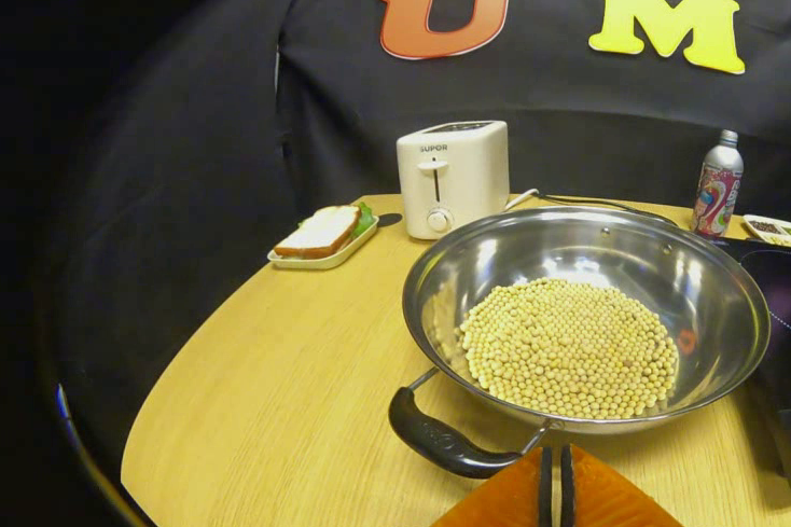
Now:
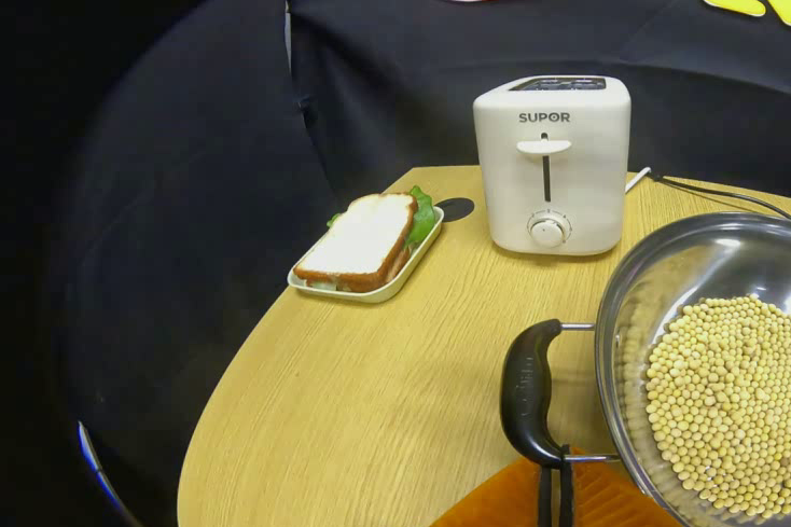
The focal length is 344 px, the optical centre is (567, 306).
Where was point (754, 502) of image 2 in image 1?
[553, 368]
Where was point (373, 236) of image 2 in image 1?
[329, 229]
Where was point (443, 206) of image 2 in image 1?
[380, 216]
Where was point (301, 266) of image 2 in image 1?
[279, 246]
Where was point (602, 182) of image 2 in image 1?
[471, 187]
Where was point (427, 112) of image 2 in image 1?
[377, 153]
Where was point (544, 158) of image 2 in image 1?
[434, 172]
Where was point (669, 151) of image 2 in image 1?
[560, 176]
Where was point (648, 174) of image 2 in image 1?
[533, 193]
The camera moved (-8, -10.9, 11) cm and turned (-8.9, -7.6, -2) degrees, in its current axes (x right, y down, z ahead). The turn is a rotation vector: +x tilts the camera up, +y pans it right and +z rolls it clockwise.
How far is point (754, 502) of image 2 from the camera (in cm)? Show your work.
Same point in image 1: (553, 368)
Lens distortion: too large to triangulate
Depth by eye ≈ 13.9 cm
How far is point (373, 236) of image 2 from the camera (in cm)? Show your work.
Same point in image 1: (329, 229)
Lens distortion: too large to triangulate
Depth by eye ≈ 25.5 cm
